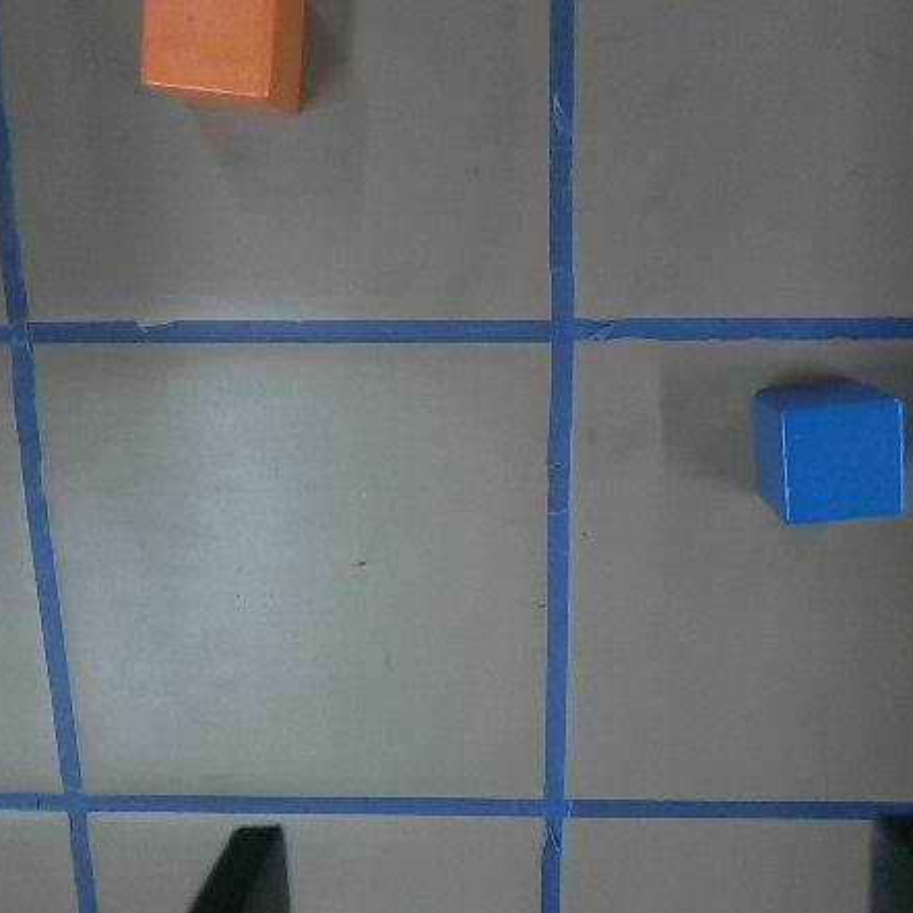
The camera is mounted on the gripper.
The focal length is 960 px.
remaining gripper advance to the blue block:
234 mm
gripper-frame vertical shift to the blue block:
Up by 58 mm
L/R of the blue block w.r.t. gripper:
Right
